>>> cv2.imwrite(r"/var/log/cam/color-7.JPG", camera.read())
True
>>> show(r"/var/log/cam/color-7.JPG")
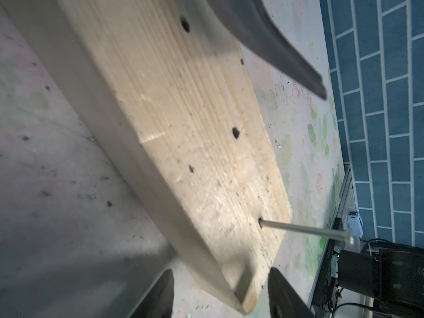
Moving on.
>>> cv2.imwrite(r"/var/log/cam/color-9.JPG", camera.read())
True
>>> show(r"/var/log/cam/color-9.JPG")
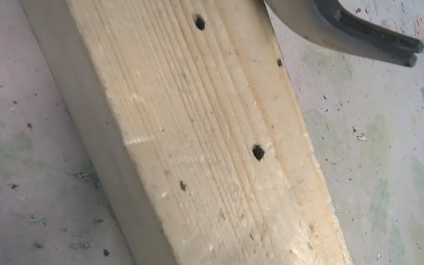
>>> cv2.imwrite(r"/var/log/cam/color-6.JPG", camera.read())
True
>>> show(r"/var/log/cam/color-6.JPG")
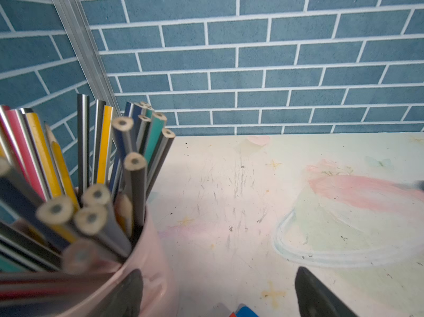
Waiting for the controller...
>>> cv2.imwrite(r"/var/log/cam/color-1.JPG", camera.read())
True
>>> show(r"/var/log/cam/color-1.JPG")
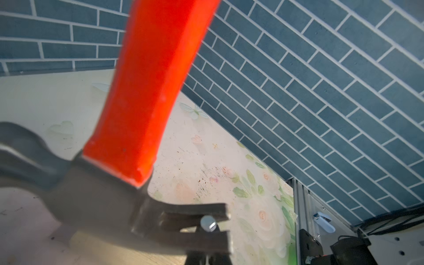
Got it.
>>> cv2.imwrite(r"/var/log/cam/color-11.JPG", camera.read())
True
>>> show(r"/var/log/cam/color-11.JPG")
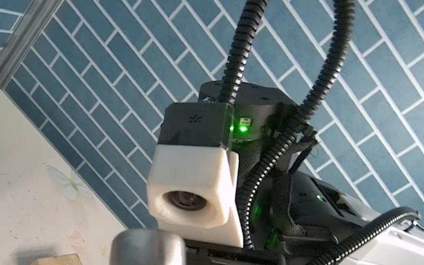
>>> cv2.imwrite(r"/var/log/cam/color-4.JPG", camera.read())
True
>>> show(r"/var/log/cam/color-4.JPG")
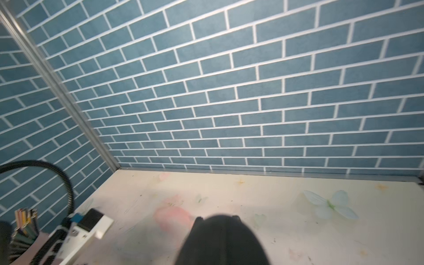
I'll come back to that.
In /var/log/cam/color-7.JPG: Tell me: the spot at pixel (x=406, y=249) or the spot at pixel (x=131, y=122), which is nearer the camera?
spot at pixel (x=131, y=122)
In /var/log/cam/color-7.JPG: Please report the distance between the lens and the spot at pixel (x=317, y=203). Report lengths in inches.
12.0
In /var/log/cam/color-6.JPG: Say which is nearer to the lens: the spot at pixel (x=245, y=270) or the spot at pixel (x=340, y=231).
spot at pixel (x=245, y=270)
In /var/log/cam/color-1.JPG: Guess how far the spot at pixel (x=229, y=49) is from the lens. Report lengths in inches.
19.8
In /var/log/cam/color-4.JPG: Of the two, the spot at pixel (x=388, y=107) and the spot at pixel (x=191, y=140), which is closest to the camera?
spot at pixel (x=388, y=107)
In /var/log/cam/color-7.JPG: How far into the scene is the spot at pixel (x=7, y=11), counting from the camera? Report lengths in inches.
2.8
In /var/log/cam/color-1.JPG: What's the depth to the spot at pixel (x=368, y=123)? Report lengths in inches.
16.9
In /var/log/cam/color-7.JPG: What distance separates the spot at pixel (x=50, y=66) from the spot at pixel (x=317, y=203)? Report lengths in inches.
14.1
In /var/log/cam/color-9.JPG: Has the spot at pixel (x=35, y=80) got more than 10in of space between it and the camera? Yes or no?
no
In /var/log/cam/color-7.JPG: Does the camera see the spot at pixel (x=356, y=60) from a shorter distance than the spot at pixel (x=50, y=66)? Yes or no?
no
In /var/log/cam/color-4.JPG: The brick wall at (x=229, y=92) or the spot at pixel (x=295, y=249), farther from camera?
brick wall at (x=229, y=92)
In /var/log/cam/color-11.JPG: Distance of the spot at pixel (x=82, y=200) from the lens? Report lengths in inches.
23.0
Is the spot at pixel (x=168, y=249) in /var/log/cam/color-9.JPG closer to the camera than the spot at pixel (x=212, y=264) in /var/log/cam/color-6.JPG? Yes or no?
yes
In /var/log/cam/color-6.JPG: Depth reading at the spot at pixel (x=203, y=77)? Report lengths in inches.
14.9
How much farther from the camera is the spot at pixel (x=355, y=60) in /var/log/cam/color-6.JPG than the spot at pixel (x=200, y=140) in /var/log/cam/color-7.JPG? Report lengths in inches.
10.9
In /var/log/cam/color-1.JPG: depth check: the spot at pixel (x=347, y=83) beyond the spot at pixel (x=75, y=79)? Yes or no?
yes
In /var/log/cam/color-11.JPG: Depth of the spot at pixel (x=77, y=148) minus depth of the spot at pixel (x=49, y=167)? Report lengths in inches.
4.8
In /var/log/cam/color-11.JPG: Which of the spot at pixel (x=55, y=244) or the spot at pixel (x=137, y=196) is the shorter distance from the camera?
spot at pixel (x=55, y=244)
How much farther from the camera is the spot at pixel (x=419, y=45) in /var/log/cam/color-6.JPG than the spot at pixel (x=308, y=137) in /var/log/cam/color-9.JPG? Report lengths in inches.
7.8
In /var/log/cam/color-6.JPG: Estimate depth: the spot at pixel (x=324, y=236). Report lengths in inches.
8.3
